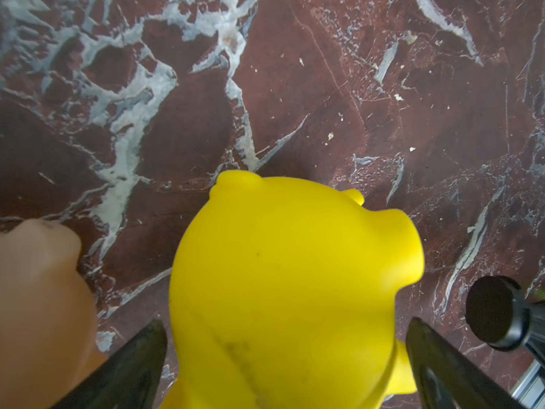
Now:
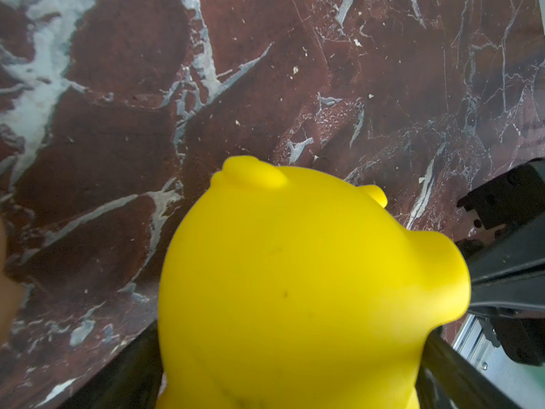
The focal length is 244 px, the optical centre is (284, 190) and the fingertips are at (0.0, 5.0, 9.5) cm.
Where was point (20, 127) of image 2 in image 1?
[106, 216]
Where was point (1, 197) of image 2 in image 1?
[94, 269]
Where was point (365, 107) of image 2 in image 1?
[405, 162]
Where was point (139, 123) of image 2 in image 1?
[190, 203]
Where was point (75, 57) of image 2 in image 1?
[143, 157]
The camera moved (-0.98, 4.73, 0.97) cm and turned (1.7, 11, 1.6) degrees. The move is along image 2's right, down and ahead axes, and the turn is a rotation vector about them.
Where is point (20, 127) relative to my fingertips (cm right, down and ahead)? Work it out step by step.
Same point in image 1: (106, 216)
Lens distortion: small
With the camera's turn undone = (106, 216) rotated by (-1.7, -11, -1.6) degrees = (21, 236)
Parallax in y = 236 - 127 = 109 px
Pixels from centre = 236 - 190 = 46 px
Depth = (focal length * move down - pixels from centre * move ahead) / parallax = (244 * 4.73 - 46 * 0.97) / 109 = (1154.12 - 44.62) / 109 = 1109.5 / 109 = 10.2 cm
Right of the camera = (x - centre x) * depth / focal length = (20 - 284) * 10.2 / 244 = -11.0 cm
Down from the camera = (y - centre y) * depth / focal length = (127 - 190) * 10.2 / 244 = -2.6 cm
From the fingertips = (right, down, depth) - fingertips = (-11.0, -2.6, 10.2) - (0.0, 5.0, 9.5) = (-11.0, -7.6, 0.7) cm
Would the fingertips close on that exact spot? no
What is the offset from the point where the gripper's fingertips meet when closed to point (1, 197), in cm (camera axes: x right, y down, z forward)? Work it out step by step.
Same point in image 1: (94, 269)
Lens distortion: small
With the camera's turn undone = (94, 269) rotated by (-1.7, -11, -1.6) degrees = (4, 301)
Parallax in y = 301 - 197 = 104 px
Pixels from centre = 301 - 190 = 111 px
Depth = (focal length * move down - pixels from centre * move ahead) / parallax = (244 * 4.73 - 111 * 0.97) / 104 = (1154.12 - 107.67) / 104 = 1046.45 / 104 = 10.1 cm
Right of the camera = (x - centre x) * depth / focal length = (1 - 284) * 10.1 / 244 = -11.7 cm
Down from the camera = (y - centre y) * depth / focal length = (197 - 190) * 10.1 / 244 = 0.3 cm
From the fingertips = (right, down, depth) - fingertips = (-11.7, 0.3, 10.1) - (0.0, 5.0, 9.5) = (-11.7, -4.7, 0.6) cm
Would the fingertips close on that exact spot? no
